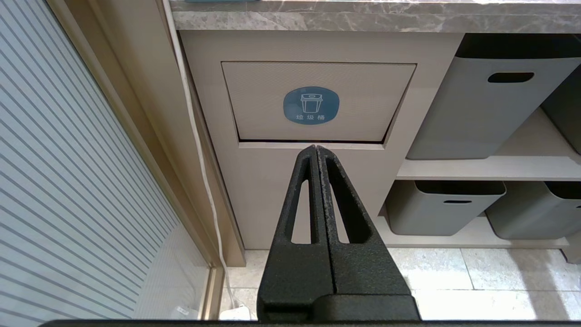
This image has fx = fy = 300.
Input: Estimate depth: the spot at pixel (201, 199). I need it in cm. Answer in JSON.
Output: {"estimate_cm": 69.9}
Input: Say which is nearer to the lens: the spot at pixel (112, 182) or the spot at pixel (512, 252). Answer in JSON.
Output: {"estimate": "spot at pixel (112, 182)"}
Input: How far does the spot at pixel (201, 199) sit from the spot at pixel (384, 39), in cm? Answer in JSON.
Output: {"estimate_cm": 51.0}
Input: Estimate the real-world distance between the spot at pixel (490, 284) and the spot at pixel (512, 252). I need it in cm. Answer in JSON.
Output: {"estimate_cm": 16.7}
